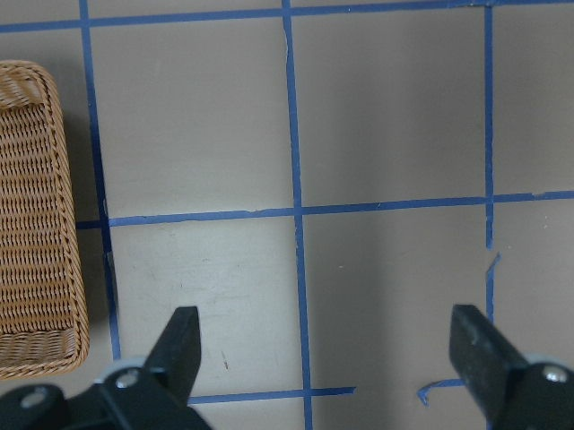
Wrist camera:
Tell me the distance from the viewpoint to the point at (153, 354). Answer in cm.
That's 11.2cm.
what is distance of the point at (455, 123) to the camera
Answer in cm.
Roughly 51.3cm.
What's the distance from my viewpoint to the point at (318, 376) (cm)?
54.3cm from the camera.
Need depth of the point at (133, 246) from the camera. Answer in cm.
52.0cm from the camera.
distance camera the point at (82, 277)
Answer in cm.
Around 47.1cm.
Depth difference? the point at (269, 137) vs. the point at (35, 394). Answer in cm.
Estimated 41.7cm.
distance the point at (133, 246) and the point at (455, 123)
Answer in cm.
That's roughly 42.4cm.
